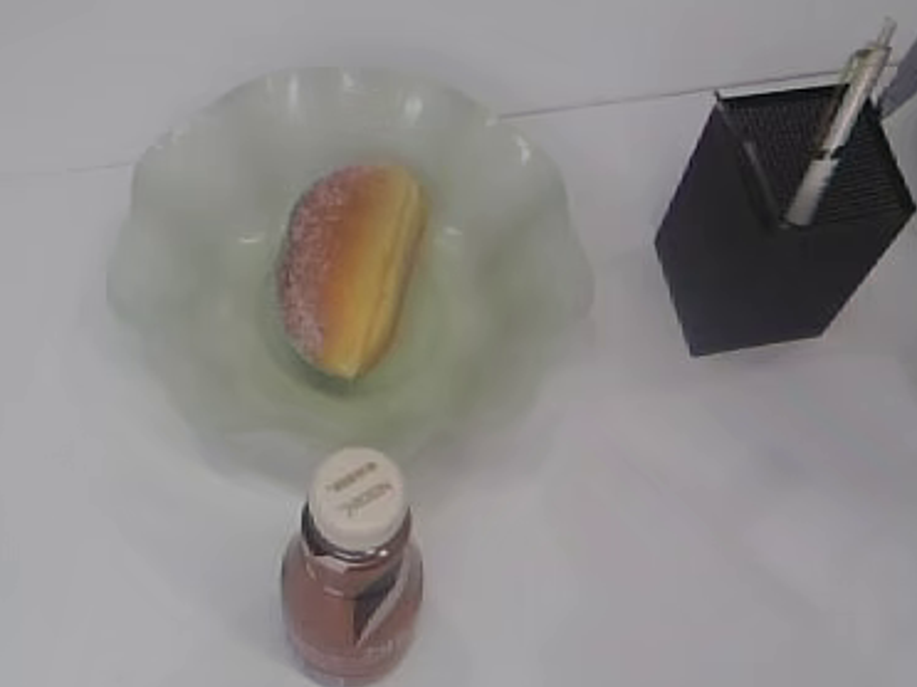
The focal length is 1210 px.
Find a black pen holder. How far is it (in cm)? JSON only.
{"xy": [755, 280], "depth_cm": 54.7}
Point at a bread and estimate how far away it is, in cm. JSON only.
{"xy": [354, 236], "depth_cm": 55.2}
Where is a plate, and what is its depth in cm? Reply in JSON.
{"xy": [502, 280], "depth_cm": 60.0}
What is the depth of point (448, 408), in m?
0.569
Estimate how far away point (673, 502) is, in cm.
57.9
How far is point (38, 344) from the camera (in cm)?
58.8
